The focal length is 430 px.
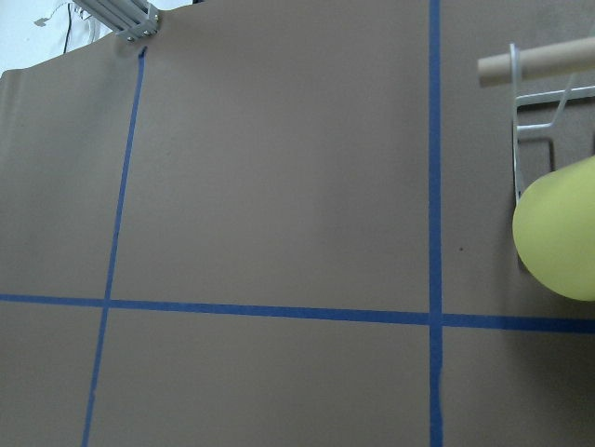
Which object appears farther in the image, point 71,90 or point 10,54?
point 10,54

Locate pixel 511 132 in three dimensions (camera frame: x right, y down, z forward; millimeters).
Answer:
(174, -73, 351)

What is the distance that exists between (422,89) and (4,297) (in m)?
0.642

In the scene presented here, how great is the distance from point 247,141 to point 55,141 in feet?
1.217

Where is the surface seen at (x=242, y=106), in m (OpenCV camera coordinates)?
(-0.065, -0.134, 0.497)

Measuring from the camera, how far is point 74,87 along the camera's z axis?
67.3 cm

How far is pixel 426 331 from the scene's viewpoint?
34.7 cm

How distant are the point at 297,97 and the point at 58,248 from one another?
1.312 ft

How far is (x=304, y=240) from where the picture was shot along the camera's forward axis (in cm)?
41.8

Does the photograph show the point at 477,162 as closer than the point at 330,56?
Yes

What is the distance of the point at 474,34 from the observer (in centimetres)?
38.6

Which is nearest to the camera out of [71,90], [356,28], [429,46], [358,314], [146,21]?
[358,314]

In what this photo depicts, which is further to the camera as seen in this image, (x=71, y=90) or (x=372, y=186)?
(x=71, y=90)

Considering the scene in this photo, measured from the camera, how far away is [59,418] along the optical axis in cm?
52.1

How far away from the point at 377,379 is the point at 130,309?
1.001 ft

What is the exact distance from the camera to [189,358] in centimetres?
45.1

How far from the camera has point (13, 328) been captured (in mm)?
605

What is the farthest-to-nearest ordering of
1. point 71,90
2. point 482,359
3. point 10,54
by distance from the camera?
point 10,54 → point 71,90 → point 482,359

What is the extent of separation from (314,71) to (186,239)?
0.770 feet

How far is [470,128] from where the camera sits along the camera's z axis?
1.205 ft

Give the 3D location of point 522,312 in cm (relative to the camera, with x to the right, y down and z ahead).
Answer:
(16.6, 6.7, 31.8)

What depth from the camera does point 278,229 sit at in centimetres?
43.5

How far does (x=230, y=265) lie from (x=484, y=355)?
10.04 inches
